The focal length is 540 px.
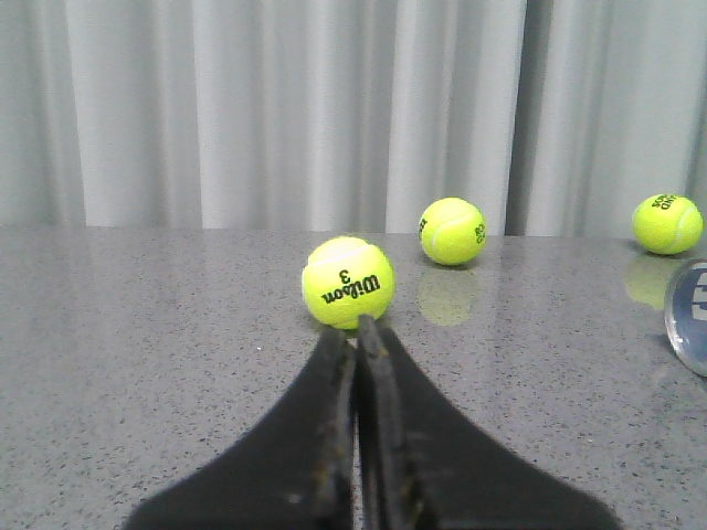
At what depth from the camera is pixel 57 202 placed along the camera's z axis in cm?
71.3

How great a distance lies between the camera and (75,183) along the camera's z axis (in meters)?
0.688

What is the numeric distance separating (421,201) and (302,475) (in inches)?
24.57

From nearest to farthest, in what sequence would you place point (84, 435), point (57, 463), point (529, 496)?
point (529, 496) → point (57, 463) → point (84, 435)

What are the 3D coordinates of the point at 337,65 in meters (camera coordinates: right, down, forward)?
(-0.020, -0.203, 0.630)

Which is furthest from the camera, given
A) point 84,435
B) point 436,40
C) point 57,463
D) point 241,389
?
point 436,40

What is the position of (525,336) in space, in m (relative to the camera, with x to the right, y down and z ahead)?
(0.125, 0.070, 0.397)

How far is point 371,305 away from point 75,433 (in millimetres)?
191

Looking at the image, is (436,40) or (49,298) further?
(436,40)

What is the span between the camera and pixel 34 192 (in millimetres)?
698

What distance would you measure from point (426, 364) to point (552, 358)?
0.087 meters

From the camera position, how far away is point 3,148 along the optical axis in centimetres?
66.9

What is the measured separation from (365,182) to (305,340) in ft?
1.127

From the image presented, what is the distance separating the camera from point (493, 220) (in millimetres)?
672

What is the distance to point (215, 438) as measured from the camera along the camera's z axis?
0.909ft

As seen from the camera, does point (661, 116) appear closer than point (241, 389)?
No

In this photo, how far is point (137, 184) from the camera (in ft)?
2.269

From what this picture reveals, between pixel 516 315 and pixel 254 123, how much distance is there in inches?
15.93

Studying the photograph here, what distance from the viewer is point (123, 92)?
0.657 m

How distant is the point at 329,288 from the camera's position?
0.373 m

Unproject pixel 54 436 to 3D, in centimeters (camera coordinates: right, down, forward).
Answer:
(-15.2, 10.0, 27.8)

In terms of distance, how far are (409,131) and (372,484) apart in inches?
22.77

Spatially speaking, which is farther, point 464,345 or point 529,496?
point 464,345
